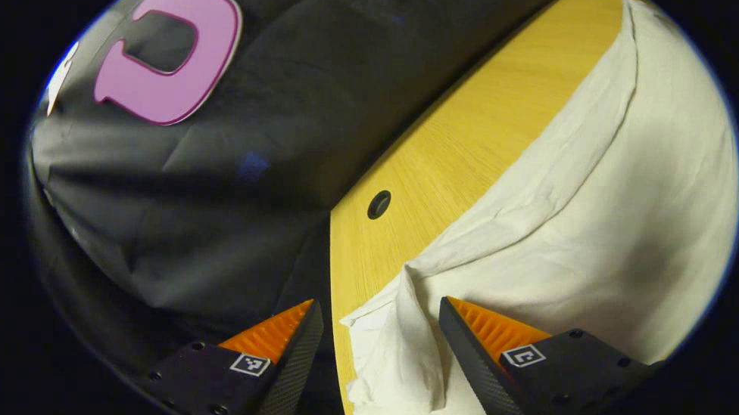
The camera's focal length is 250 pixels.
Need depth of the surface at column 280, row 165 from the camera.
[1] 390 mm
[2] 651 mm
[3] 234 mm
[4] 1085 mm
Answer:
1
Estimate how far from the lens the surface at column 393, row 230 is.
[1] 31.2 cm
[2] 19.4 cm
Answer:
1
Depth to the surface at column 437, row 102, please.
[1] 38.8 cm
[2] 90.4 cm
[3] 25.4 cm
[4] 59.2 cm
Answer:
1
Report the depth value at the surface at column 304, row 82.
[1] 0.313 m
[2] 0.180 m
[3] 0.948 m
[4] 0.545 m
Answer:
1
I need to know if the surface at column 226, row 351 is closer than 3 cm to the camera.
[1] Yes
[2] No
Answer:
2
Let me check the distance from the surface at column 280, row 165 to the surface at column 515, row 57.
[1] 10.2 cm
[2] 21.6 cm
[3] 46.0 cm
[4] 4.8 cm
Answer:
3
